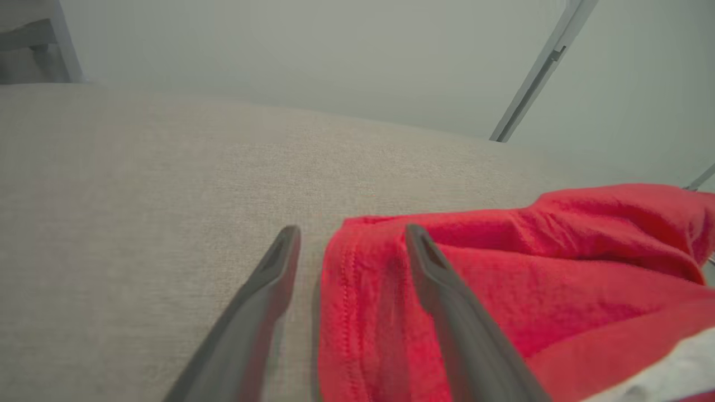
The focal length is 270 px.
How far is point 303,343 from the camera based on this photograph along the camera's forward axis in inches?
5.18

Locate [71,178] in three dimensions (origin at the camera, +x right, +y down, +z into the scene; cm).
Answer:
(-18.7, -1.1, 17.6)

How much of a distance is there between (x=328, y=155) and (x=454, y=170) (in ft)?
0.446

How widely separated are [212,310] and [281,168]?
4.88 inches

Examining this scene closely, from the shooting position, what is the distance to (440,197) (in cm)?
24.7

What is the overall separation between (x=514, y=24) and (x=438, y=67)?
14.4cm

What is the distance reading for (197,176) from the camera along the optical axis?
20.1 centimetres

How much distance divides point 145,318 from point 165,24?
49.7 centimetres

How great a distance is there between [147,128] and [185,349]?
202mm

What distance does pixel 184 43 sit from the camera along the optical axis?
45.2 cm

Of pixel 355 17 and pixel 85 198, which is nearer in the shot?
pixel 85 198

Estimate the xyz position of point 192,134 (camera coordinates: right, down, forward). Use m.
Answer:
(-0.143, -0.053, 0.244)

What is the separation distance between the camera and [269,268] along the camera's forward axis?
0.084 m

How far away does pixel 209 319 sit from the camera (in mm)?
130

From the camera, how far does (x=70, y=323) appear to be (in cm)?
11.5

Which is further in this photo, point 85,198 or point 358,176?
point 358,176

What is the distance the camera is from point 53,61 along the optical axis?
0.440 m

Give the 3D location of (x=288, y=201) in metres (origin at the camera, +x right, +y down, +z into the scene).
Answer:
(-0.047, 0.006, 0.200)

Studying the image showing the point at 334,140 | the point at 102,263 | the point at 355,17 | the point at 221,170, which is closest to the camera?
the point at 102,263

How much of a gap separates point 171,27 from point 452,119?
53.5cm

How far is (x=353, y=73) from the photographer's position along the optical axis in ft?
1.659

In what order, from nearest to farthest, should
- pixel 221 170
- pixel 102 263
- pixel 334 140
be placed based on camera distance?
pixel 102 263, pixel 221 170, pixel 334 140

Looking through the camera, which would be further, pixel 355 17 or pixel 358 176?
pixel 355 17
